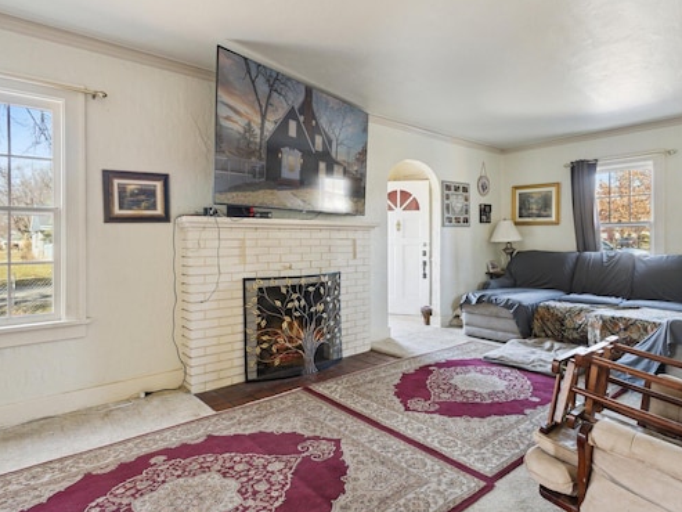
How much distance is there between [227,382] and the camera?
3252mm

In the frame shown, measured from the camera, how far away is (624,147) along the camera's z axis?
15.3 ft

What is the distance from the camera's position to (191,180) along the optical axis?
325 centimetres

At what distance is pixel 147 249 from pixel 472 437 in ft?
8.39

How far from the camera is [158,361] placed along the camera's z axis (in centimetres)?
316

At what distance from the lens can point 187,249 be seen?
3.08 m

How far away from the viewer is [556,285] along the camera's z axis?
4942 mm

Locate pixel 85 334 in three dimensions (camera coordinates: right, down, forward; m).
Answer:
(-1.73, 0.53, 2.88)

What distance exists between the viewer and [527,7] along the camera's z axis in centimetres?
225

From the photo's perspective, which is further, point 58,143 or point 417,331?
point 417,331

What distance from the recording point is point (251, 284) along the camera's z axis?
10.9 feet

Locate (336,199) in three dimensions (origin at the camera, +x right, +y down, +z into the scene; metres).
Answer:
(-0.03, -0.55, 3.91)

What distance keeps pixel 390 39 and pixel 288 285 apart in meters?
2.07

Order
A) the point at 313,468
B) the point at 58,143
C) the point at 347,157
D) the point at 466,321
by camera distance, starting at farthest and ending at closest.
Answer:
the point at 466,321 > the point at 347,157 > the point at 58,143 > the point at 313,468

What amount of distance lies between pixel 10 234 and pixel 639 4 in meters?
4.07

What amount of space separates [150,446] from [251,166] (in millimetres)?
1941

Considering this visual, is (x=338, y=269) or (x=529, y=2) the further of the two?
(x=338, y=269)

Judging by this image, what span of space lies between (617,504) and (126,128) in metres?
3.41

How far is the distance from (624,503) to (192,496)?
171 cm

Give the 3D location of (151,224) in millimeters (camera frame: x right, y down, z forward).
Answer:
(-1402, -236, 3091)

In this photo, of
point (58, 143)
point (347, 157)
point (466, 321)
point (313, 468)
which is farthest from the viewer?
point (466, 321)

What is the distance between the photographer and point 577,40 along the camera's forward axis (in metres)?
2.62

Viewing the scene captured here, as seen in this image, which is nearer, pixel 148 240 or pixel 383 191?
pixel 148 240
